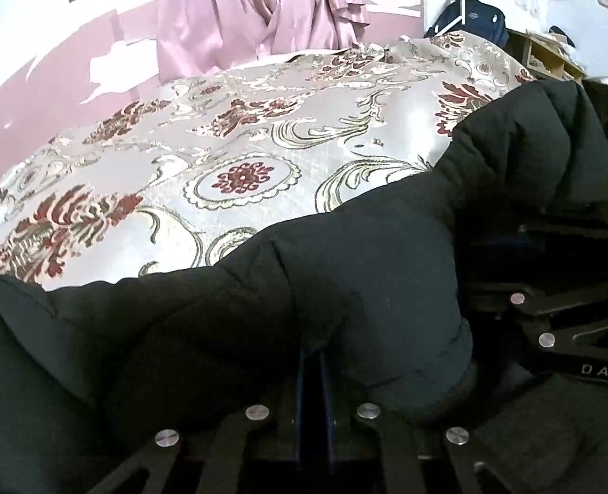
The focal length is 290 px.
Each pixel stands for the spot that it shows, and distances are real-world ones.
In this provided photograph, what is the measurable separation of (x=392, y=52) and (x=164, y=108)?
0.757m

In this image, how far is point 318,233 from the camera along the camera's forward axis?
0.108m

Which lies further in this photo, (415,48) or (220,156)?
(415,48)

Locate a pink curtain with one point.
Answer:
(260, 7)

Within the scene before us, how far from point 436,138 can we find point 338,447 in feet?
0.791

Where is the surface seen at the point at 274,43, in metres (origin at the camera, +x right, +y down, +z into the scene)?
(-0.091, -0.636, 0.728)

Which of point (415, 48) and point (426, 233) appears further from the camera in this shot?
point (415, 48)

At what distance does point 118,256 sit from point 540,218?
0.244 m

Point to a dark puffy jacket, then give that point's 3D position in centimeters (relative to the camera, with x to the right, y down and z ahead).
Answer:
(227,322), at (-2.6, 2.5, 9.2)

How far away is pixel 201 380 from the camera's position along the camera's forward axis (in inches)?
3.32

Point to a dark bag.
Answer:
(471, 16)

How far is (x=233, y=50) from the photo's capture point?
27.69 inches

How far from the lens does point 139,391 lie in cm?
7.8

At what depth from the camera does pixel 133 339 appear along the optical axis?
0.084m

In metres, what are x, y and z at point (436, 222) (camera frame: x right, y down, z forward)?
(0.058, -0.012, 0.118)

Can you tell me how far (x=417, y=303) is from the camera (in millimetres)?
95

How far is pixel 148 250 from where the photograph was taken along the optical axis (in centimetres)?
14.6

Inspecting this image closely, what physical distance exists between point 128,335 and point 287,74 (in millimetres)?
615

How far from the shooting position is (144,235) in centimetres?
15.5

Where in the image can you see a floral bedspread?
(236,153)

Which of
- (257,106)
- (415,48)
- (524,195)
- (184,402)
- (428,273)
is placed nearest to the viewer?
(184,402)
